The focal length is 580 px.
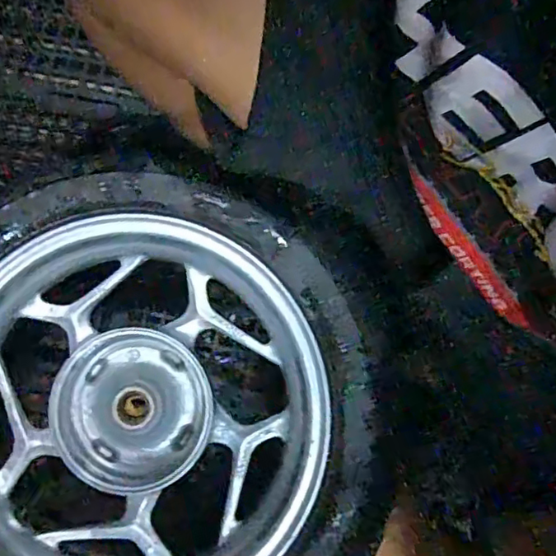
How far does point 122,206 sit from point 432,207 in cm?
29.1

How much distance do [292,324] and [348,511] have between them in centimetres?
16.5

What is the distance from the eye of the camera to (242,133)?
479mm

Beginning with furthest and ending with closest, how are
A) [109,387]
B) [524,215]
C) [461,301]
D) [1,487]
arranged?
1. [109,387]
2. [1,487]
3. [461,301]
4. [524,215]

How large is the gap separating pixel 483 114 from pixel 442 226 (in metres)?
0.085

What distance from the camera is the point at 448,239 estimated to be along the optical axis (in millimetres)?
367

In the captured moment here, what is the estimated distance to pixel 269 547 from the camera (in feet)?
1.663

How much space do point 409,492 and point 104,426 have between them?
0.971ft

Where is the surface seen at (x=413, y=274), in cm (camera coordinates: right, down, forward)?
(10.4, -0.3, 46.2)

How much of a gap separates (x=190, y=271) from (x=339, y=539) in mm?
275

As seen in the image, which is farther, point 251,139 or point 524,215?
point 251,139

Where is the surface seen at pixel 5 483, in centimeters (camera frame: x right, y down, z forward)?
(-25.5, 19.2, 52.5)

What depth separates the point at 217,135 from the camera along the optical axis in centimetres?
48.5

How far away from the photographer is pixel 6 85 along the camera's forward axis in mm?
455

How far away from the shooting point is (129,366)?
1.947ft

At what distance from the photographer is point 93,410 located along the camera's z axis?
22.61 inches

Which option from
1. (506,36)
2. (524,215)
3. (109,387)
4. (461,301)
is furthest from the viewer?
(109,387)

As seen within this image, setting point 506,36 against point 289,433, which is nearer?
point 506,36

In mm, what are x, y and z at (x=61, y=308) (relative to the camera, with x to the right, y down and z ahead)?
(-216, 31, 561)

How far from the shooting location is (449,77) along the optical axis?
0.969ft

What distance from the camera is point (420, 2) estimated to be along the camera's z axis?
28.9 centimetres

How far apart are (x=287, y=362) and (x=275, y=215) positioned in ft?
0.461

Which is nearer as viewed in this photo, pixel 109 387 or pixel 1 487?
pixel 1 487
